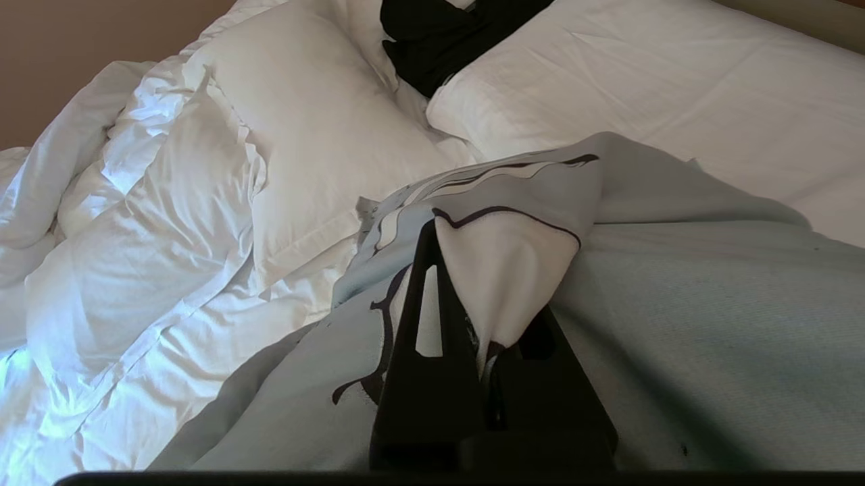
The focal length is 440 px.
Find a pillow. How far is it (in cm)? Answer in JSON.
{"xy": [127, 277], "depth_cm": 92.9}
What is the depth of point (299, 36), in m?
1.00
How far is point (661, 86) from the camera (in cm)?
63.4
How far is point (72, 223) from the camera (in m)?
1.21
